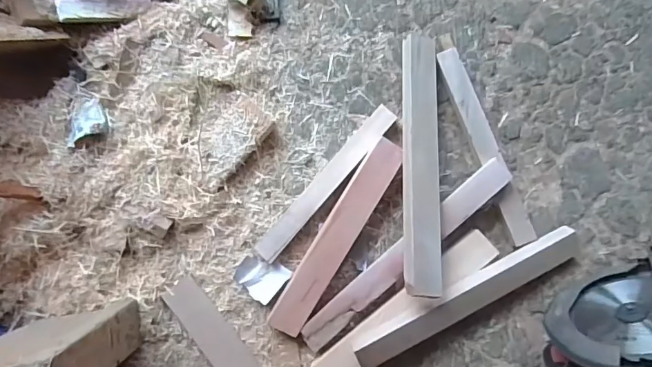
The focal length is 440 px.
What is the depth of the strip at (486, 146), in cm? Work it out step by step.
Edges: (443, 50), (527, 242)
Physical span ≈ 36.7 cm
Span in pixels = √((527 − 443)² + (242 − 50)²) = 210 px
Distance = focal length × physical span ÷ span in pixels = 440 × 36.7 ÷ 210 = 76.9 cm
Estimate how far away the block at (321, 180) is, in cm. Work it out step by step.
Edges: (388, 110), (260, 256)
Physical span ≈ 34.4 cm
Span in pixels = √((388 − 260)² + (256 − 110)²) = 194 px
Distance = focal length × physical span ÷ span in pixels = 440 × 34.4 ÷ 194 = 78.0 cm
